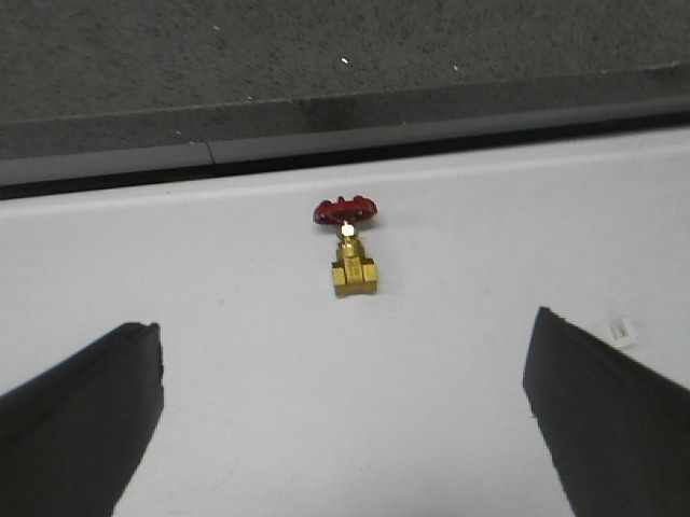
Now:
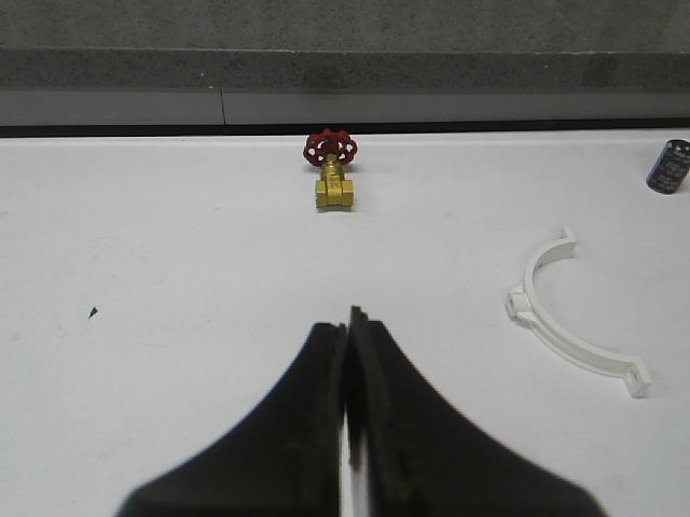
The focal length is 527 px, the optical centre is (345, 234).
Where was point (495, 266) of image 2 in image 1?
hidden
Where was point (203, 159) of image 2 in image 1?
[194, 223]
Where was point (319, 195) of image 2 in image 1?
[338, 284]
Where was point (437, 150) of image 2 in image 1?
[470, 184]
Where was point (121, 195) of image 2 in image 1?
[107, 290]
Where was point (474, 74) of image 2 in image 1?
[521, 100]
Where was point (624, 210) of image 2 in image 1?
out of view
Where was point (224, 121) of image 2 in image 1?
[213, 161]
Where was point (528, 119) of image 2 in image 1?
[581, 123]
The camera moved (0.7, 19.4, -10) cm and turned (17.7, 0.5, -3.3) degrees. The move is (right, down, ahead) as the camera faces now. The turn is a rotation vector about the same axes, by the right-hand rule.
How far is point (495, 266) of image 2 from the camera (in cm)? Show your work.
Same point in image 1: hidden, so can't triangulate
Estimated depth ~ 44.1 cm
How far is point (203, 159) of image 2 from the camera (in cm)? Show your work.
Same point in image 1: (194, 223)
Lens distortion: small
Corrected for the turn = (194, 223) rotated by (-17.7, -0.5, 3.3) degrees = (179, 381)
Shift in y = 381 - 159 = 222 px
Pixels from centre = 381 - 234 = 147 px
Depth = (focal length * move down - pixels from centre * move ahead) / shift = (527 * 19.4 - 147 * (-10)) / 222 = (10223.8 - (-1470)) / 222 = 11693.8 / 222 = 52.7 cm
